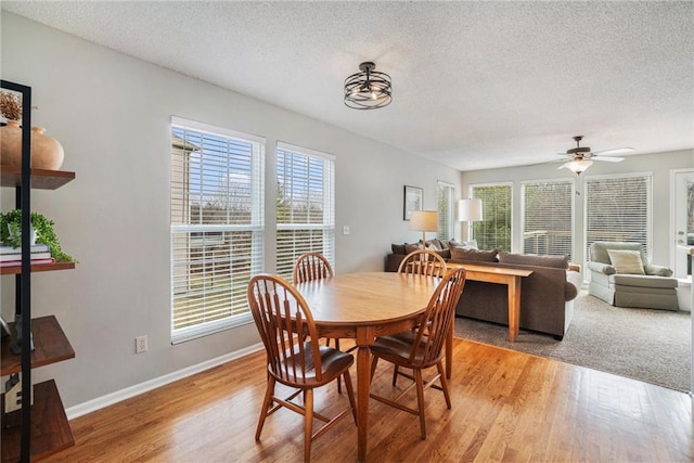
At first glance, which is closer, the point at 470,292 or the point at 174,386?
the point at 174,386

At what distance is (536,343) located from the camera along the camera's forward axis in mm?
3256

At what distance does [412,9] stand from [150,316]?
263 cm

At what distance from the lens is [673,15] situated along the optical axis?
1792 mm

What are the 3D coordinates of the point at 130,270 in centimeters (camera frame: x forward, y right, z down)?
(228, -151, 27)

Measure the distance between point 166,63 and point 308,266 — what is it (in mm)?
1868

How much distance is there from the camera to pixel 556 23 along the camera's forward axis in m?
1.86

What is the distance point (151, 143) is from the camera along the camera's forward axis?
2.37 meters

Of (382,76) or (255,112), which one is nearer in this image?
(382,76)

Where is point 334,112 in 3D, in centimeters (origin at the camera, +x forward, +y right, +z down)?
(344, -13, -126)

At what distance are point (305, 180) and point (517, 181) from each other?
4.91 metres

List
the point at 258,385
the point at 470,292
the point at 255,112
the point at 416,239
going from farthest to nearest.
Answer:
the point at 416,239
the point at 470,292
the point at 255,112
the point at 258,385

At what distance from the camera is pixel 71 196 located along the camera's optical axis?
202 centimetres

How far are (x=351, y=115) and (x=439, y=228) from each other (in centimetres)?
350

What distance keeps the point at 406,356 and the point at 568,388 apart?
1.45 metres

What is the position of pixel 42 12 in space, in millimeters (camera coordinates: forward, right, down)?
(1812, -1693, -1219)

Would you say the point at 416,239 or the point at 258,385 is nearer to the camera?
the point at 258,385

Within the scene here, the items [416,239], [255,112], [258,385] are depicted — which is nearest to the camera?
[258,385]

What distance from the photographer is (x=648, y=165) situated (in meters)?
5.27

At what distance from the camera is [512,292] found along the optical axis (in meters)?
3.29

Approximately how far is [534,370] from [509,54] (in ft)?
7.96

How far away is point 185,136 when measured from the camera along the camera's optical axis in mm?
2596

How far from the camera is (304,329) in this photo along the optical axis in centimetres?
166
